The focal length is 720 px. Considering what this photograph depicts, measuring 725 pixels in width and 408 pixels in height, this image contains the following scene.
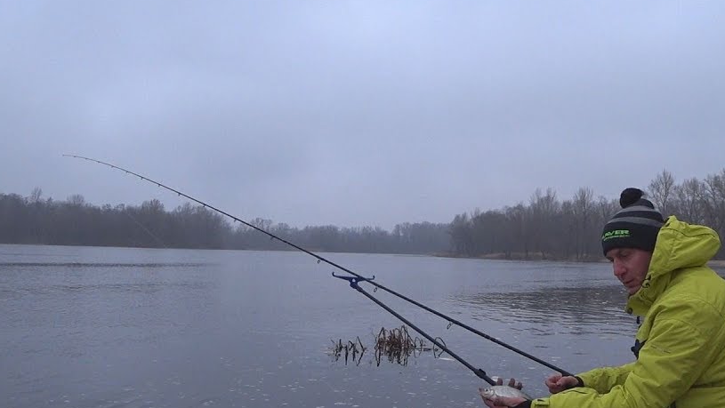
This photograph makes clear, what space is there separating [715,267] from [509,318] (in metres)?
51.2

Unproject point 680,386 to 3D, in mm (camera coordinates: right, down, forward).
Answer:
(1200, 689, 2670)

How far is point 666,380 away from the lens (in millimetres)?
2644

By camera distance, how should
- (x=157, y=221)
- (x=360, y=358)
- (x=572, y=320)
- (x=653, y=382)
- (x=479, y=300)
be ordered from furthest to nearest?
1. (x=157, y=221)
2. (x=479, y=300)
3. (x=572, y=320)
4. (x=360, y=358)
5. (x=653, y=382)

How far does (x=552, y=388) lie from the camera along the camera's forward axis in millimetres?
3483

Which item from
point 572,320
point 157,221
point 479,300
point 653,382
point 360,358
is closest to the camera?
point 653,382

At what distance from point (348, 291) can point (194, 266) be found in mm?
26000

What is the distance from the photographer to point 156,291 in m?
27.7

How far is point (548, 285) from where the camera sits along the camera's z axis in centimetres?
3621

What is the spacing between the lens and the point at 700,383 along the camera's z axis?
2.76 m

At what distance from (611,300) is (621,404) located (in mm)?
25099

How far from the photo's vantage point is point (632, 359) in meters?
12.1

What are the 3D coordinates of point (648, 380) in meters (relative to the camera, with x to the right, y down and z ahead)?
(1.08, 0.66, 2.67)

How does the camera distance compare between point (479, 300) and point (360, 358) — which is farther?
point (479, 300)

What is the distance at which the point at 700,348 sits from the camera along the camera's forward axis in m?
2.63

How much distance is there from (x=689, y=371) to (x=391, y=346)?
10.7 m

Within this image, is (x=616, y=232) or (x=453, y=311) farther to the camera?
(x=453, y=311)

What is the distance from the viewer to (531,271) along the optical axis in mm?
58217

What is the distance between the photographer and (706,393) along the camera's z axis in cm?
275

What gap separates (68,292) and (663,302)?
85.1 feet

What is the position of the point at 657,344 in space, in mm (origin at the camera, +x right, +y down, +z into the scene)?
(1122, 535, 2693)

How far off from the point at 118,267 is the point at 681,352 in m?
47.7

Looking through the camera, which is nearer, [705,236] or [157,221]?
[705,236]
